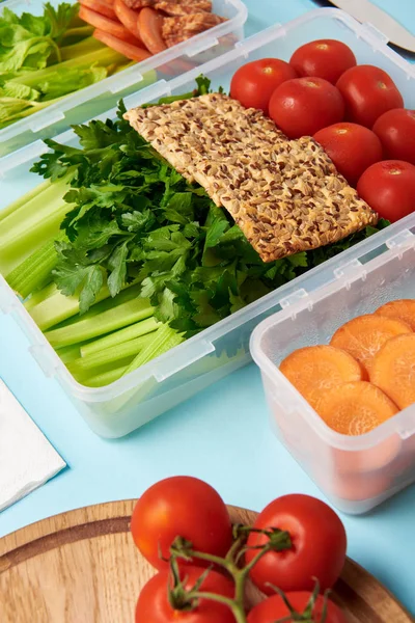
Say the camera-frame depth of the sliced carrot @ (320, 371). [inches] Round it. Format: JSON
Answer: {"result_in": 24}
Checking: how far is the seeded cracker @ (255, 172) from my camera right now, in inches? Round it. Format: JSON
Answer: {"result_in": 28}
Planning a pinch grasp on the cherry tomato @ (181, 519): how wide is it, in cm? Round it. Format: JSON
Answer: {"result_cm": 4}
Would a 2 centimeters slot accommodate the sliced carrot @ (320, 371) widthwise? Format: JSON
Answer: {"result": false}
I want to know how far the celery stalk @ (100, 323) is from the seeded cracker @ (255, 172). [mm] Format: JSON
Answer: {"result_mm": 117}
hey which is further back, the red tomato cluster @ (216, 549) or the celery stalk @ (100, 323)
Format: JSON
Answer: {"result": "celery stalk"}
